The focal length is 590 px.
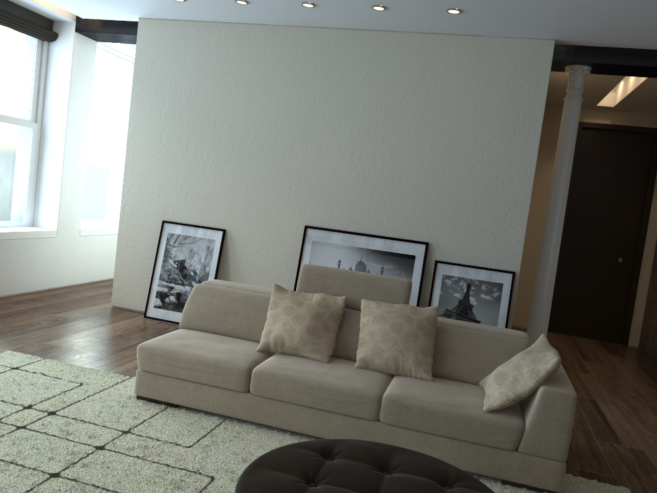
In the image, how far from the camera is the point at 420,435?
10.8ft

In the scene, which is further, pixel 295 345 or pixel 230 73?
pixel 230 73

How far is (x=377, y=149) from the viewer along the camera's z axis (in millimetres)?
5482

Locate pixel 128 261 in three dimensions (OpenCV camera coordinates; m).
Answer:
(-2.09, 0.16, 6.20)

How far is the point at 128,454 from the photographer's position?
9.84 feet

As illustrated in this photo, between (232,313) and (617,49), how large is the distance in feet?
13.2

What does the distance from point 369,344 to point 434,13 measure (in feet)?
9.06

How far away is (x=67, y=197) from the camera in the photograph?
6.82 meters

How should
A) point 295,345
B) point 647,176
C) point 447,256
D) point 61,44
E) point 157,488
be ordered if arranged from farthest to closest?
point 647,176, point 61,44, point 447,256, point 295,345, point 157,488

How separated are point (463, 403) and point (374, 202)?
257cm

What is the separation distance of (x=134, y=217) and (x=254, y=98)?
1.77m

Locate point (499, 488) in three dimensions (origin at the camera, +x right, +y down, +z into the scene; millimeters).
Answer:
(899, 1274, 3127)

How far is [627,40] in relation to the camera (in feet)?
15.9

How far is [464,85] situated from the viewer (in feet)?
17.3

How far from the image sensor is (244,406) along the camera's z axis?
11.6 ft

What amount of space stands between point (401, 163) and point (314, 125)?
0.91 meters

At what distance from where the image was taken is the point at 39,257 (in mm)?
6523

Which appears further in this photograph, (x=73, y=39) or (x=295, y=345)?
(x=73, y=39)

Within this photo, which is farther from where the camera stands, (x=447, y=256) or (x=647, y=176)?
(x=647, y=176)

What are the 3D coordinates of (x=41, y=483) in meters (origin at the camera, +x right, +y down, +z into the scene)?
(-1.27, 1.05, 2.62)

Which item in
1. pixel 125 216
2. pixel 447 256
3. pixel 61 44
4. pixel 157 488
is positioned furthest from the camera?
pixel 61 44

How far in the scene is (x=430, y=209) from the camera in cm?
539

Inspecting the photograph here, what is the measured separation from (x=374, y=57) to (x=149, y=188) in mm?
2616
